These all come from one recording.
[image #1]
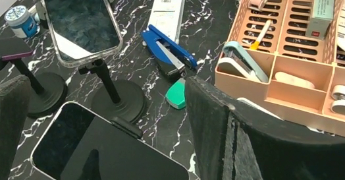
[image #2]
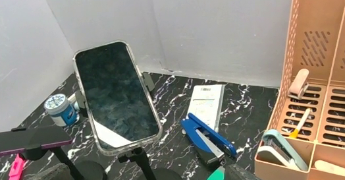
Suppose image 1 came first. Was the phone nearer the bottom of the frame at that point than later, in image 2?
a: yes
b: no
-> b: no
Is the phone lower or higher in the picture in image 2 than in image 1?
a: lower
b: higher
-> a: lower
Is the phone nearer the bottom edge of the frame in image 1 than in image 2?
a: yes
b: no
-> b: no
